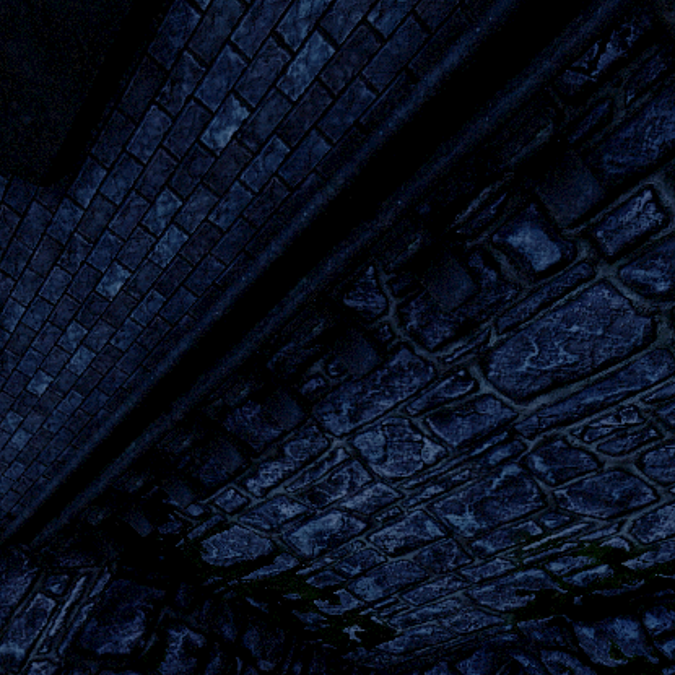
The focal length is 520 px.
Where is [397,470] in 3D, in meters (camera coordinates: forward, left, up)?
(5.39, -0.65, -1.43)

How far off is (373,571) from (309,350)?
11.9 ft

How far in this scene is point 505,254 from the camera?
3848 millimetres

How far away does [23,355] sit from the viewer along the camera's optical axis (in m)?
4.54

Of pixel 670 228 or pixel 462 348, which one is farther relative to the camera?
pixel 462 348

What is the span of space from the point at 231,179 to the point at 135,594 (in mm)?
6366

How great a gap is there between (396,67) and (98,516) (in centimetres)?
574

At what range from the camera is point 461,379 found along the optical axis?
457cm

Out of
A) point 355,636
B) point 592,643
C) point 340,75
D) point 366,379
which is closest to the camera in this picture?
point 340,75

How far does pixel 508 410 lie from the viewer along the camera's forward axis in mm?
4684

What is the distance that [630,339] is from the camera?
4.06m

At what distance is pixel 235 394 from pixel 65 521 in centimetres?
327

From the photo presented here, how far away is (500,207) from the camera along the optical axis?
3662 millimetres

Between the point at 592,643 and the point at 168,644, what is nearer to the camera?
the point at 592,643

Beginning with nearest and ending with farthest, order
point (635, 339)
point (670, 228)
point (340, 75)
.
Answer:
point (340, 75), point (670, 228), point (635, 339)

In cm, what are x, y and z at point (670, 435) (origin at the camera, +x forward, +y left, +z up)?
(454, -304, -90)

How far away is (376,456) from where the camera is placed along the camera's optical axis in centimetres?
531

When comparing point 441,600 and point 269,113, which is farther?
point 441,600

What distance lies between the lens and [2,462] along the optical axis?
553 centimetres

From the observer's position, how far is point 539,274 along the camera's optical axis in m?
3.89

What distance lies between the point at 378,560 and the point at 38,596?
4334mm

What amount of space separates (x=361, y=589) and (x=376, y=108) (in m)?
6.17

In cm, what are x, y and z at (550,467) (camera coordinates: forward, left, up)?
(501, -214, -131)
